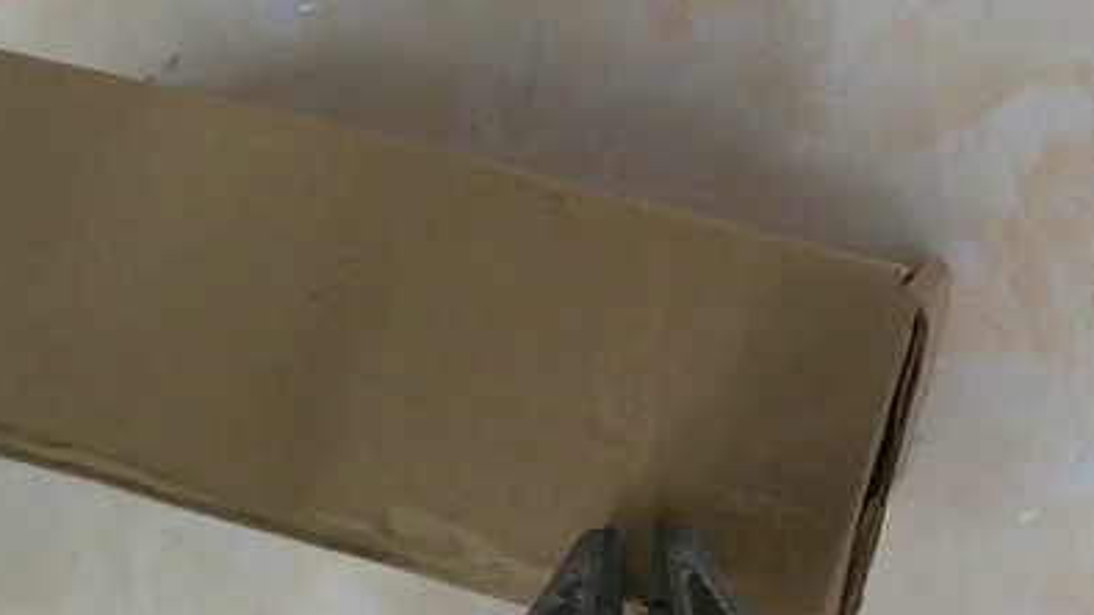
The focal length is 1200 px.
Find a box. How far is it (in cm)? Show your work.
Location: (372, 344)
Opposite edges: (162, 498), (255, 107)
Span in pixels = √((255 − 162)² + (498 − 107)²) = 402 px
True span ≈ 5.4 cm
Distance from the camera = focal length × true span ÷ span in pixels = 1200 × 5.4 ÷ 402 = 16.1 cm
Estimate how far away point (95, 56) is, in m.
0.269
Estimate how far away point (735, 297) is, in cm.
14.9
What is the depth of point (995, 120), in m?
0.225
